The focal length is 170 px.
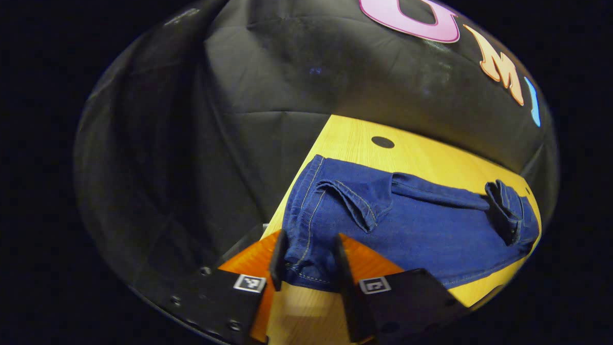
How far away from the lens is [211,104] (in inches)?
16.68

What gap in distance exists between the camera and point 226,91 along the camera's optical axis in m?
0.428

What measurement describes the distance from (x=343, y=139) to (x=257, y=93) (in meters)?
0.323

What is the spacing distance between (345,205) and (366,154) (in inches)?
6.69

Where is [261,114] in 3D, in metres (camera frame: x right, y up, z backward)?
(-0.148, 0.215, -0.493)

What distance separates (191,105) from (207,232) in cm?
46.5

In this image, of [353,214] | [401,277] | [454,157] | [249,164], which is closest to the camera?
[401,277]

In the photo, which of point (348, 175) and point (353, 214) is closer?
point (353, 214)

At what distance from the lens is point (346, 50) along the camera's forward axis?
0.995 feet

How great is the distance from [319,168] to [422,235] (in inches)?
6.79

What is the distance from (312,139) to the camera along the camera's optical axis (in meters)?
0.542

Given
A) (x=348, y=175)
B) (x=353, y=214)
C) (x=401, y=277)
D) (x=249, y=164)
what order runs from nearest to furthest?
1. (x=401, y=277)
2. (x=353, y=214)
3. (x=348, y=175)
4. (x=249, y=164)

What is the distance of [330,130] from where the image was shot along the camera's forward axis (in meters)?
0.391

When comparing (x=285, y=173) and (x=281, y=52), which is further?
(x=285, y=173)

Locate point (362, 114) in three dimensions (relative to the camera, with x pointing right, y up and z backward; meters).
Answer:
(0.167, 0.197, -0.444)

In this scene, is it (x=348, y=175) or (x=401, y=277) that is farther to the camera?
(x=348, y=175)

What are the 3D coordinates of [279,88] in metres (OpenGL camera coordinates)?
(-0.086, 0.291, -0.435)

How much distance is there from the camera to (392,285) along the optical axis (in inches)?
2.01

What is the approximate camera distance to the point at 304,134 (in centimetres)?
53.5

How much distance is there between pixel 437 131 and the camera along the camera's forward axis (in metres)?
0.372

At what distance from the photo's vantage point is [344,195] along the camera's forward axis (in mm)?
174

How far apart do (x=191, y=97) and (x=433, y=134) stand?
73.4 cm

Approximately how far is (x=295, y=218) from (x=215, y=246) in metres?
0.525
